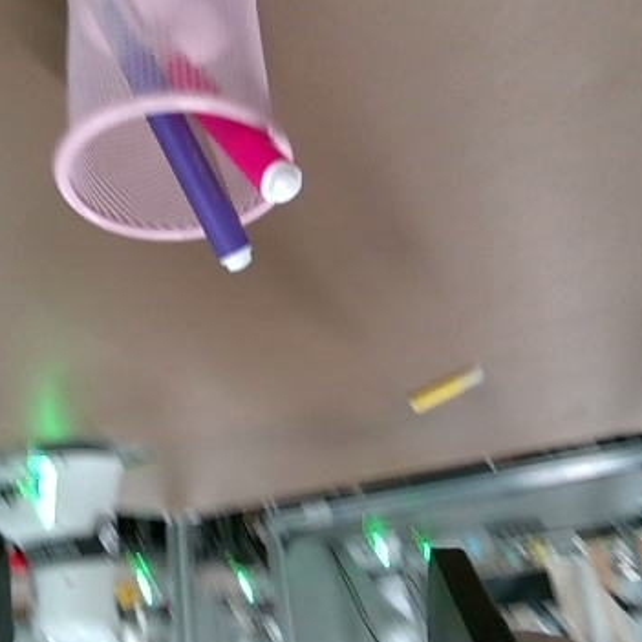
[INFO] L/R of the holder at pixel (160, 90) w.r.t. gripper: left
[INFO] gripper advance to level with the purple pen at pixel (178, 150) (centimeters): 10.3
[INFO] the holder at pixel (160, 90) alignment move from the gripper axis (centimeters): left 2.4, then up 12.3
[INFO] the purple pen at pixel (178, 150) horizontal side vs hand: left
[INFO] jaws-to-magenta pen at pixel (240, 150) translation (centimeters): right 0.1, then up 10.6, then forward 9.8
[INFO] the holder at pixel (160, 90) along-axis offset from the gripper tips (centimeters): 7.6
